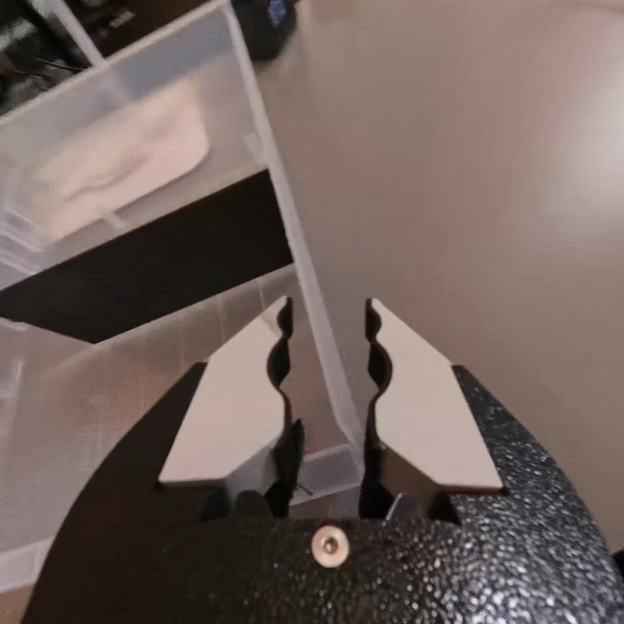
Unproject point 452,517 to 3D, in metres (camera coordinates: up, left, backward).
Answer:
(-0.043, -0.030, -0.060)

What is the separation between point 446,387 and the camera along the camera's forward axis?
8.3cm

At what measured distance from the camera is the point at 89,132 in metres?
0.393

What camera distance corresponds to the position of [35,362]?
27.6cm

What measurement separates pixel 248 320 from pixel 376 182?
0.145 m

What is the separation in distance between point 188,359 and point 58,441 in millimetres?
217

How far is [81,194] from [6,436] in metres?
0.256

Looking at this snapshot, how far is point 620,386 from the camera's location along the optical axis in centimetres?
13.8

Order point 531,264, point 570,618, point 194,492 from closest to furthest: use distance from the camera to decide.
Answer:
point 570,618 → point 194,492 → point 531,264

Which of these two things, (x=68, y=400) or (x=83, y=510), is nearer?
(x=83, y=510)

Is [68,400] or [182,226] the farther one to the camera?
[68,400]

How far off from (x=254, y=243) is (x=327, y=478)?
0.138m

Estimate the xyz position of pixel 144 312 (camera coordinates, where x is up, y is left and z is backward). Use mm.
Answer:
(-1, 118, -228)

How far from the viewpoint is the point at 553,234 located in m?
0.182

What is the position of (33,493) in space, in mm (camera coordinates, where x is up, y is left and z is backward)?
(-129, 195, -219)

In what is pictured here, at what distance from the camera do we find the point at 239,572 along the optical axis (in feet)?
0.147

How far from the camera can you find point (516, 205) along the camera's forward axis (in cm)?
19.8

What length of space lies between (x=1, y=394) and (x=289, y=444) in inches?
11.92

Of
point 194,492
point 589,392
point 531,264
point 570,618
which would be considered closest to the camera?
point 570,618

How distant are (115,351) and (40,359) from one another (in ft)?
0.266

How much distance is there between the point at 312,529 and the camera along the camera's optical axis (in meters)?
0.051

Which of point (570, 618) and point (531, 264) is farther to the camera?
point (531, 264)

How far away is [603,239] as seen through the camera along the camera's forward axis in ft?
0.560
